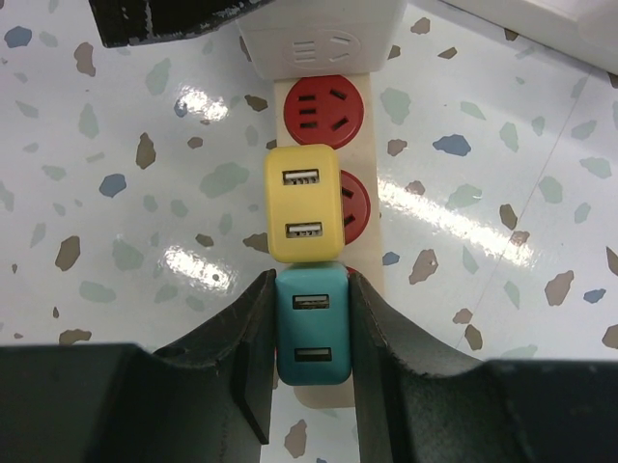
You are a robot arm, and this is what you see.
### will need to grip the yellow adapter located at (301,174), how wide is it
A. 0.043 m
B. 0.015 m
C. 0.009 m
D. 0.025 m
D. 0.025 m

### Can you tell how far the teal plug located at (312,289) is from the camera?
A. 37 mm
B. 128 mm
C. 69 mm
B. 128 mm

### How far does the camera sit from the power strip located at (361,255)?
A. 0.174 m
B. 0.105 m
A. 0.174 m

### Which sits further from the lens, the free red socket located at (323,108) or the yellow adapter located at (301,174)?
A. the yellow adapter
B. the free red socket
B. the free red socket

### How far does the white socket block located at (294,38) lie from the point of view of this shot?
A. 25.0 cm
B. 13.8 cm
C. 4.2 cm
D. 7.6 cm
B. 13.8 cm

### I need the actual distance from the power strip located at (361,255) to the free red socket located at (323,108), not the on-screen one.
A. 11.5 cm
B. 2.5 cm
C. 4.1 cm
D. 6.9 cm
D. 6.9 cm

